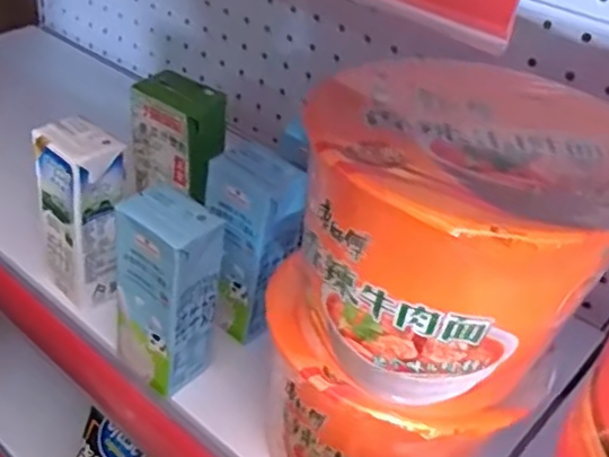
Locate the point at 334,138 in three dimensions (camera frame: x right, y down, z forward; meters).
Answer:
(0.010, -0.033, 0.268)

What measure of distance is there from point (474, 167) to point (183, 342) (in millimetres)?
200

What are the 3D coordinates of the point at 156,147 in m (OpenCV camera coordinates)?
(-0.102, -0.056, 0.480)

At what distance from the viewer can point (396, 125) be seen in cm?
28.9

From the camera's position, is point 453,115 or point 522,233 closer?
point 522,233

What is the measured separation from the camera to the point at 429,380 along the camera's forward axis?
0.293 metres

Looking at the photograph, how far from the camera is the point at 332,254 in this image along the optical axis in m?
0.285

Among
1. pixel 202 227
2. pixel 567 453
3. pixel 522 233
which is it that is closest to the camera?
pixel 522 233

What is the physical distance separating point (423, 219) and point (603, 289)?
0.106 m

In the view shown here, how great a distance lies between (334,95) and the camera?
0.973 ft

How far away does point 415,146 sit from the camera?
278 millimetres

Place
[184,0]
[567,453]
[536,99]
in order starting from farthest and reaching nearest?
[184,0], [536,99], [567,453]

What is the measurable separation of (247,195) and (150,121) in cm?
10.3

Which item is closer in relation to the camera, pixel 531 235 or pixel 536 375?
pixel 531 235

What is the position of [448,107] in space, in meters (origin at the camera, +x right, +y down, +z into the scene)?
(0.057, -0.049, 0.311)

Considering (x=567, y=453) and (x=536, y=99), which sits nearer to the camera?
(x=567, y=453)

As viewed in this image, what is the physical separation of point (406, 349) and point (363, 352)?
0.74 inches

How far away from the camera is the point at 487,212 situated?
24.6 cm

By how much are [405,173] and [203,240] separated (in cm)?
14.0

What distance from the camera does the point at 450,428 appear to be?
0.306 m

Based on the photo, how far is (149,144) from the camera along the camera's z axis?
0.481m

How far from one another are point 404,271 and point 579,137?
0.311 feet

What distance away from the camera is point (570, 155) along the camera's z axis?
0.951 feet
